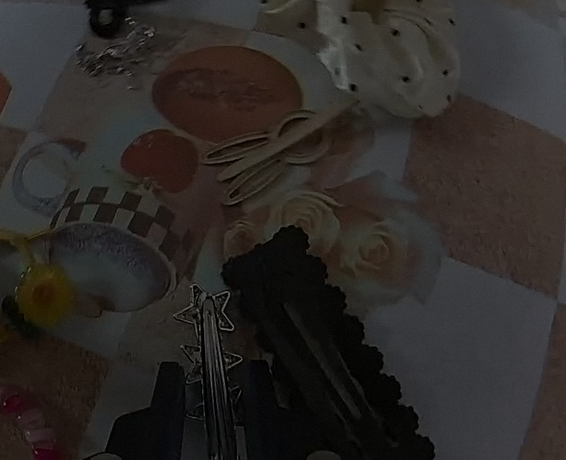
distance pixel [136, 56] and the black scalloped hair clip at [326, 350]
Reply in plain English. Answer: The Euclidean distance from pixel [136, 56] to the black scalloped hair clip at [326, 350] measures 12.5 cm.
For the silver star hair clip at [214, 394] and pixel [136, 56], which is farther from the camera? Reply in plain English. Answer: As for the silver star hair clip at [214, 394] and pixel [136, 56], the farther away is pixel [136, 56].
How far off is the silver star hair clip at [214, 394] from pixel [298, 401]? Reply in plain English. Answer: The segment joining pixel [298, 401] and the silver star hair clip at [214, 394] has a length of 2.3 cm.
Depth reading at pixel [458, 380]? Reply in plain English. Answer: Along the camera's viewing axis, pixel [458, 380] is 12.8 cm out.
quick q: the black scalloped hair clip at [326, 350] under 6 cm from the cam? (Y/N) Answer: N
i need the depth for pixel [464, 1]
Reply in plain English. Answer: Pixel [464, 1] is at a depth of 17.5 cm.
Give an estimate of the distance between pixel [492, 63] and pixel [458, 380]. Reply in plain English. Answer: The straight-line distance between pixel [492, 63] and pixel [458, 380] is 12.2 cm.
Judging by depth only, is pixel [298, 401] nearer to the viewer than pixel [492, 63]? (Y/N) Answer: Y
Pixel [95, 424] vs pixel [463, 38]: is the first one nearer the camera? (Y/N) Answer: Y
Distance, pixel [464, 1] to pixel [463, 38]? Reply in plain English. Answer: Measured point to point, pixel [464, 1] and pixel [463, 38] are 2.5 cm apart.
